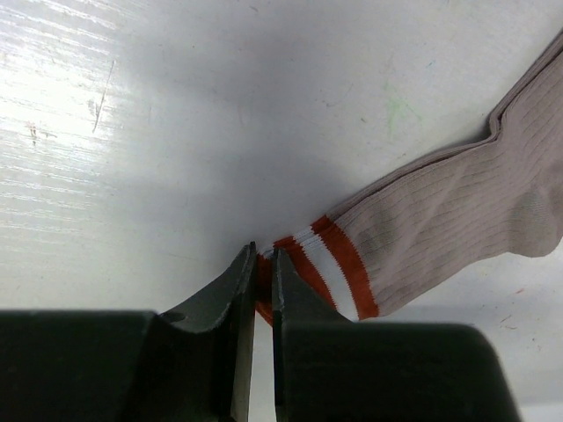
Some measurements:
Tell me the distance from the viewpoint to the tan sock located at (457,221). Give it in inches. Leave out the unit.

6.8

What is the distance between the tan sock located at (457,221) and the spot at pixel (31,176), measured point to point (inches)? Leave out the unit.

7.2

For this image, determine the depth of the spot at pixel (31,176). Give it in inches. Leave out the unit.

4.5

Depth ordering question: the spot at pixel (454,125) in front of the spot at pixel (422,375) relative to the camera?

no

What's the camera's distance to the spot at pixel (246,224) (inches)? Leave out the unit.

5.7

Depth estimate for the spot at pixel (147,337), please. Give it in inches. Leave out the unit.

1.3

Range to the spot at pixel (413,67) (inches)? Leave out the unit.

5.0

